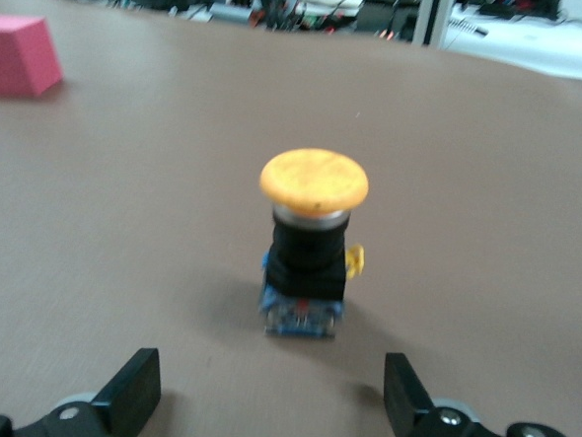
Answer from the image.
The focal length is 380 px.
Operator: Which one is less deep in the scene, the spot at <179, 289> or the spot at <404, 70>? Tell me briefly.
Robot: The spot at <179, 289>, by the look of it.
Operator: Can you tell how far the spot at <135, 251> is from the camera? Tell me briefly.
Robot: Maybe 20.7 cm.
Operator: what is distance of the spot at <386, 329> to the camera
Tell me briefly.
Robot: I'd estimate 17.0 cm.
Operator: The spot at <62, 288> and the spot at <274, 306>: distance? Tell me briefly.
Robot: Just about 10.5 cm.
Operator: How far apart, point to point, are the spot at <386, 329> and the spot at <404, 70>? Tell me briefly.
Robot: I get 44.0 cm.
Operator: Is it the case that the spot at <85, 185> is closer to the camera than the spot at <62, 288>? Return a boolean.
Robot: False
Operator: What's the distance between the spot at <85, 185> and the spot at <179, 289>? Tell me briefly.
Robot: Roughly 12.3 cm.
